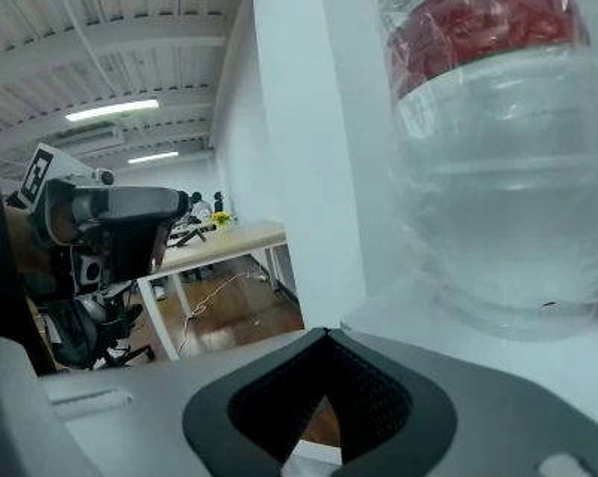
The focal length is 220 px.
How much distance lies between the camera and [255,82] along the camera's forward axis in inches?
64.92

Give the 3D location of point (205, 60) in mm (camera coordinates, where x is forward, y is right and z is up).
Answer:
(2733, -1501, 2605)

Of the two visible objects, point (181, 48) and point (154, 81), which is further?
point (154, 81)

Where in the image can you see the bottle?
(513, 130)

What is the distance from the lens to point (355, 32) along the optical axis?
432 mm

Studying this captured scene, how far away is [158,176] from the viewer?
15.380 ft

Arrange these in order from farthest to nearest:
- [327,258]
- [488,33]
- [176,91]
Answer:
[176,91] > [327,258] > [488,33]

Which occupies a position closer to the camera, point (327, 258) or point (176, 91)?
point (327, 258)

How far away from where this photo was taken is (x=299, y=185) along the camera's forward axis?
733mm

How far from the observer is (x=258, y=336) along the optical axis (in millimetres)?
1644

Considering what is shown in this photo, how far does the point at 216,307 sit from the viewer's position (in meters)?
2.20

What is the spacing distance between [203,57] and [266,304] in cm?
345.9

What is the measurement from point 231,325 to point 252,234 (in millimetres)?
868

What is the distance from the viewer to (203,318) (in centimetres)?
204.2

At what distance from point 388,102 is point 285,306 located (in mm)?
1798

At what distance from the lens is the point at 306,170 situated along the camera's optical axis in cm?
66.0

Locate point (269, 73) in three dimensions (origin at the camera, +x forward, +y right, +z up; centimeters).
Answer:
(76.8, -13.7, 64.7)

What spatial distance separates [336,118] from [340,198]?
0.629 ft
